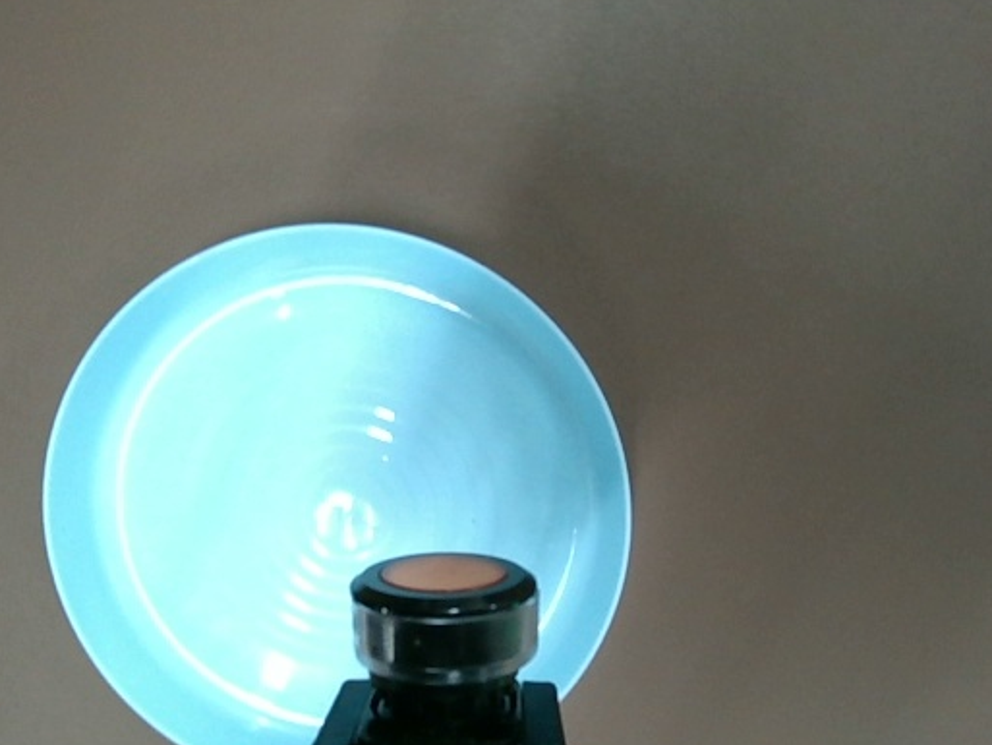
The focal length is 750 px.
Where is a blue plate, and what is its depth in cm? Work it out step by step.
Location: (325, 399)
Edges: (49, 546), (609, 417)
Size in pixels = √((609 − 49)² + (546 − 417)²) = 575 px
Physical size ≈ 18.2 cm
Distance = focal length × physical size ÷ size in pixels = 750 × 18.2 ÷ 575 = 23.7 cm
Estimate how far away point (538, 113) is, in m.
0.235
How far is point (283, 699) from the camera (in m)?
0.256
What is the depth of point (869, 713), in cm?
27.5
